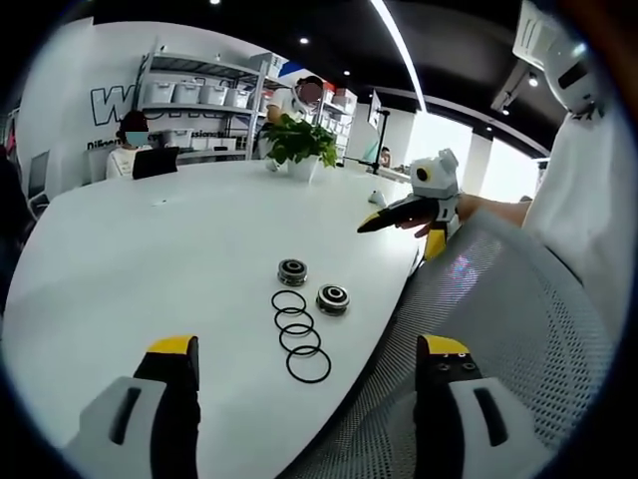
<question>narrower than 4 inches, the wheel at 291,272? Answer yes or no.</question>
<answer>Yes.</answer>
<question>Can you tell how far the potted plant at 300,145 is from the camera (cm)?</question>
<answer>85.6</answer>
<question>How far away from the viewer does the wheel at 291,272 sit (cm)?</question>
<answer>27.9</answer>
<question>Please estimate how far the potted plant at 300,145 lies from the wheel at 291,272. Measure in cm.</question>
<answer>74.2</answer>
